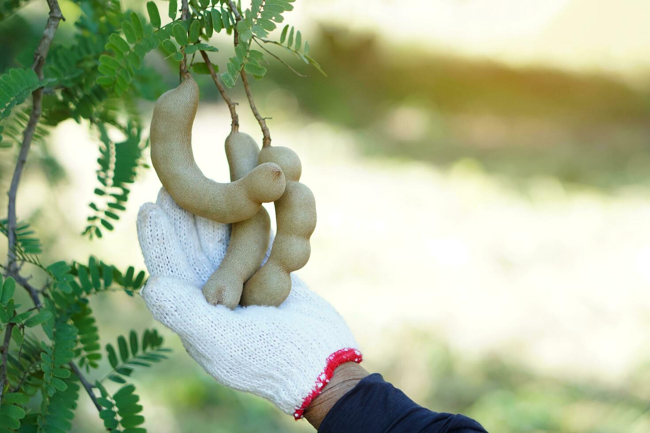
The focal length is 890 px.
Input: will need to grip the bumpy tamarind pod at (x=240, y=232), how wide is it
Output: 2.6 cm
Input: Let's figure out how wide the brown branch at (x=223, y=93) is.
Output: 0.4 cm
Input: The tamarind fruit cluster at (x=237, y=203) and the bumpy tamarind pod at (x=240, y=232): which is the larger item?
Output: the tamarind fruit cluster
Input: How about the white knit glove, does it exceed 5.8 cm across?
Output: yep
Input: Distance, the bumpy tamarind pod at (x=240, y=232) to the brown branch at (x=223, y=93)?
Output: 10.0 cm
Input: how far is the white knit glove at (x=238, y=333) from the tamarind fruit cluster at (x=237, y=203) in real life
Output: 8.9 cm
